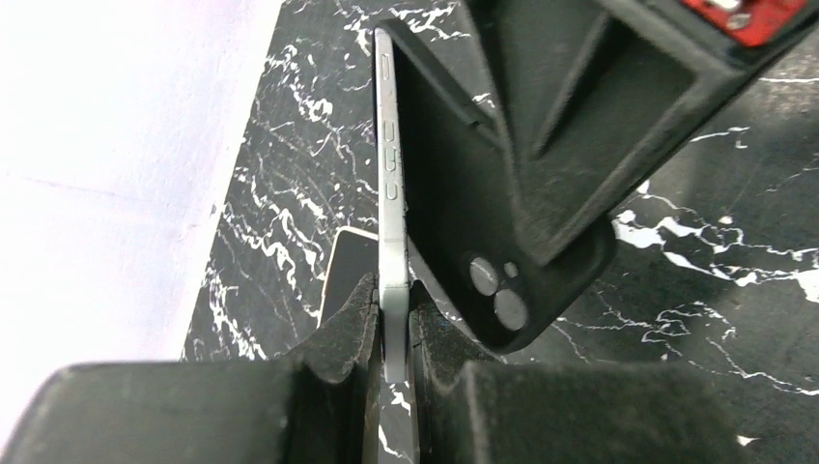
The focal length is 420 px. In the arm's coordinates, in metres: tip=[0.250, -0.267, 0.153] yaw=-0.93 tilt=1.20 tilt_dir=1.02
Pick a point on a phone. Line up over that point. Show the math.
Phone: at (393, 270)
Spot straight below the gripper: (460, 289)
Error right in the image ≈ 0.026 m, after correcting for the viewing angle (in raw pixels, the point is left of the landing spot)
Error up in the image ≈ 0.002 m
Image right, in the arm's axes = (cos(yaw), sin(yaw)) = (cos(-0.93), sin(-0.93)) = (0.598, -0.802)
Image up, in the arm's axes = (-sin(yaw), cos(yaw)) = (0.802, 0.598)
Move = error right × image right + error up × image up = 0.026 × (0.598, -0.802) + 0.002 × (0.802, 0.598) = (0.017, -0.020) m
Goal = tip + move = (0.250, -0.267) + (0.017, -0.020) = (0.267, -0.287) m
Length of the move = √(0.017² + (-0.020)²) = 0.026 m
Lined up before the move (within 0.02 m)? 0.026 ≥ 0.02, so no
